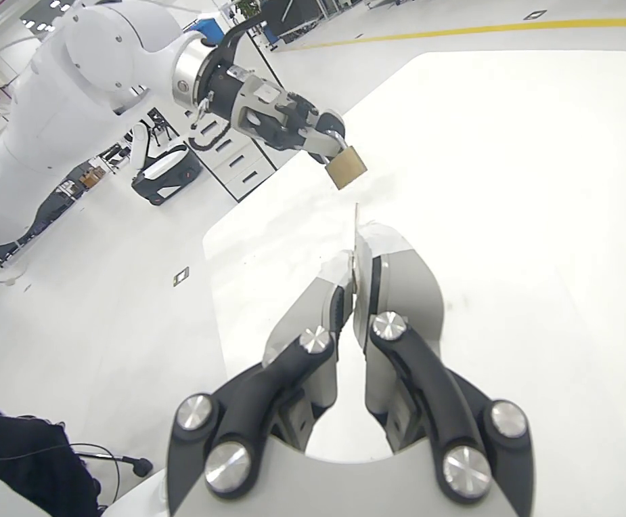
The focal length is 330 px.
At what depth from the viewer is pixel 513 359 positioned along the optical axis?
215mm

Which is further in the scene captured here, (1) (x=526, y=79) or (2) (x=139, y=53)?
(1) (x=526, y=79)

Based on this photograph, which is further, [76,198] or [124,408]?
[76,198]

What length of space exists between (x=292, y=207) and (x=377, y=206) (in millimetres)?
168

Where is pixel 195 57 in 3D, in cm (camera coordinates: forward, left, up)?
(31.1, 11.5, 19.9)

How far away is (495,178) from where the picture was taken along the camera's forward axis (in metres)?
0.33

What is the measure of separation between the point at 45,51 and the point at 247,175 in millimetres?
2251

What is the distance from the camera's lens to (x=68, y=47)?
0.30m

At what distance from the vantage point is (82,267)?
3.71 meters

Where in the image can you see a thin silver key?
(356,223)

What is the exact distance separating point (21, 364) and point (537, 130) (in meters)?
4.01

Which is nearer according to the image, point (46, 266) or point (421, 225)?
point (421, 225)

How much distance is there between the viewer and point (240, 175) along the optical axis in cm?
247.5

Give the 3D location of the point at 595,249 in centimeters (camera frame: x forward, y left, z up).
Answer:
(22.5, -21.7, 0.7)

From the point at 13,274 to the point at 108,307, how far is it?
3508 mm

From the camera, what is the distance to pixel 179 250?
2.85 metres

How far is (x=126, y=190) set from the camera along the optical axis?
4.84 metres

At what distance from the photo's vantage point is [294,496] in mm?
58
